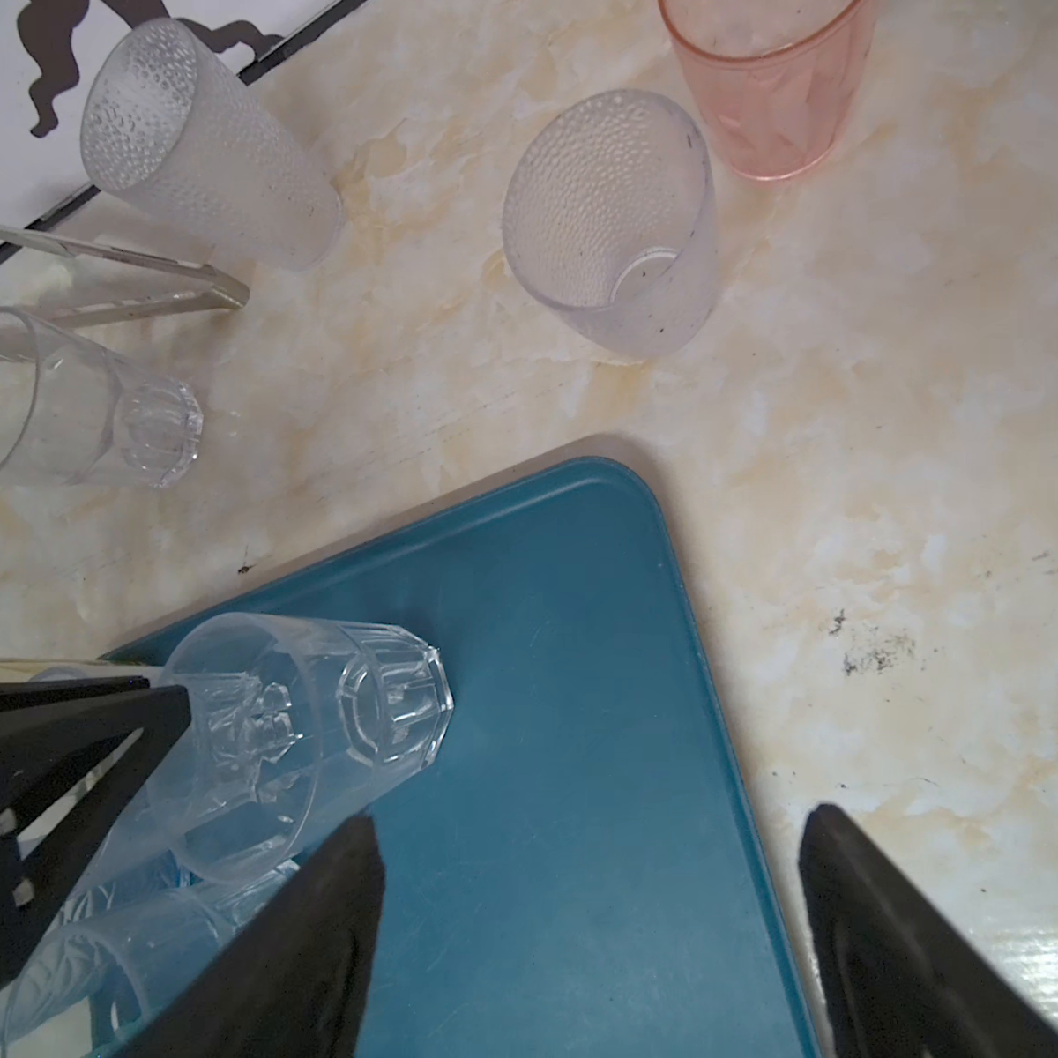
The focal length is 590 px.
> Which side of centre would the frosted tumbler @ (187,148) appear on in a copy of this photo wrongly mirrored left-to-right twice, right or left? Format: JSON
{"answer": "left"}
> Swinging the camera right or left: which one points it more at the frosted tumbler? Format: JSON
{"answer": "left"}
